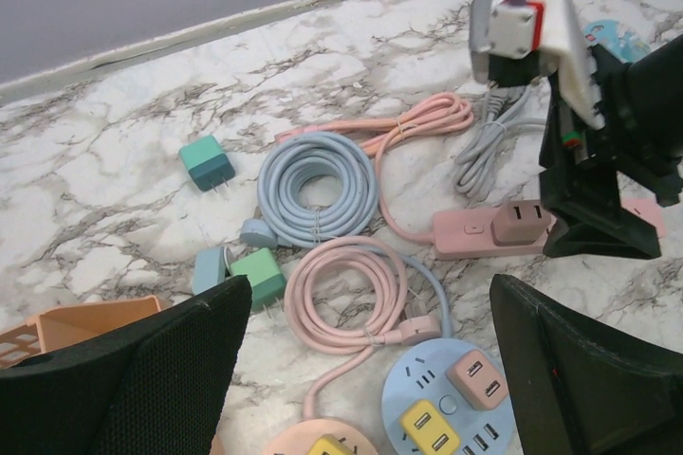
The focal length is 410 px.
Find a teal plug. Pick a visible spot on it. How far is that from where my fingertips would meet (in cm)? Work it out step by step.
Where the fingertips would meet: pixel (370, 283), depth ≈ 14.9 cm
Teal plug: pixel (204, 158), depth ≈ 41.9 cm
Ahead = object depth − fingertip depth = 41.9 − 14.9 = 27.0 cm
Right of the fingertips ≈ -18.3 cm
Down from the fingertips ≈ -9.4 cm
Total distance = √(ahead² + right² + down²) = √(27.0² + (-18.3)² + (-9.4)²) = 33.9 cm
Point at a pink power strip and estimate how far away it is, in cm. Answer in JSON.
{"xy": [463, 232], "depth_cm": 39.4}
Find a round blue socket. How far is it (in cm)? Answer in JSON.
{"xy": [418, 381], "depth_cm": 33.8}
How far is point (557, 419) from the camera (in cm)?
9.4
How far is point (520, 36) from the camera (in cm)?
17.8
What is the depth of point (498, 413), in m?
0.329
